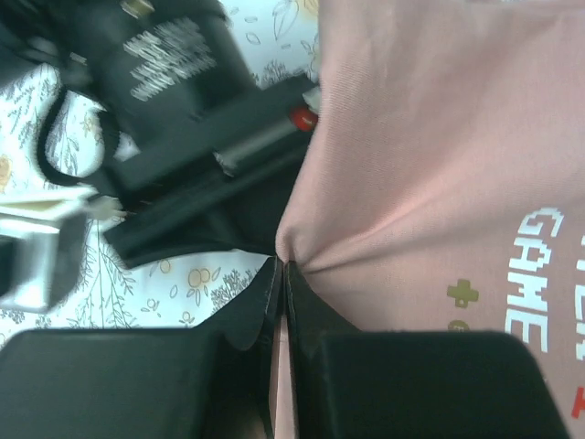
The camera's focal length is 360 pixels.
Q1. If you measured straight from the point at x=437, y=182 to the point at x=262, y=337 with a ruler, what would you get? No need to be exact. Reply in plain English.
A1. My estimate is 110 mm.

Q2. what is distance of the point at x=369, y=156 to the camera
No need to be exact. Reply in plain English.
A2. Maybe 140 mm.

Q3. Please tell me the depth of the point at x=437, y=182 as seen from the camera. No need to be exact. Reply in plain English.
A3. It's about 149 mm away.

